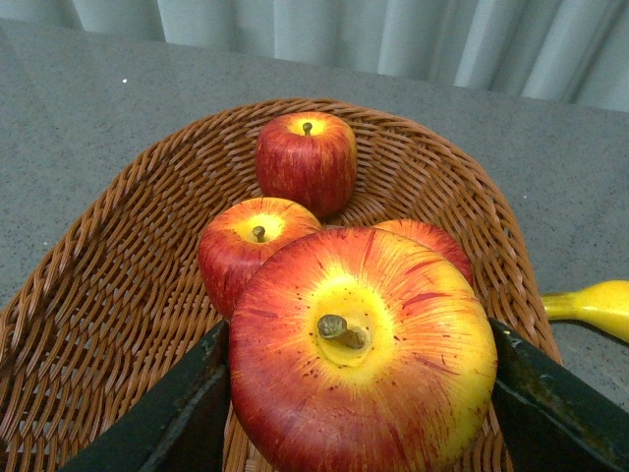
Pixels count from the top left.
Q: Would a hand coming straight in from the right edge of the frame pass the yellow banana's horizontal position before reaching the red apple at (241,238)'s?
[1] no [2] yes
A: 2
Q: Which would be the incorrect pick if the instruction was 'take the one on the left in this view', the yellow banana or the red apple?
[1] the yellow banana [2] the red apple
A: 1
Q: After a horizontal flip of this frame, like a selfie preview, where would the basket at (112,307) appear: left or right?
[1] right [2] left
A: 1
Q: A person stands in front of the camera, facing it. Which of their hands, left or right, is nearer to the basket at (112,307)?
[1] left [2] right
A: 2
